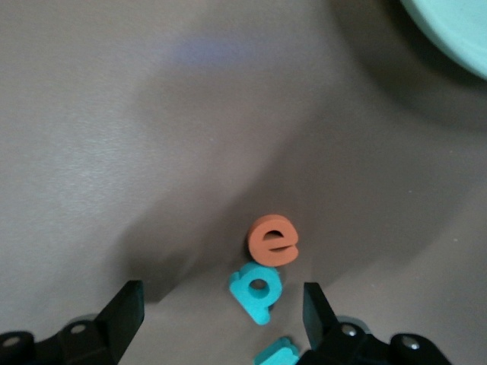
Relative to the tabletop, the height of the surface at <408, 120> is 0.0cm.
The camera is 14.4cm above the tabletop.
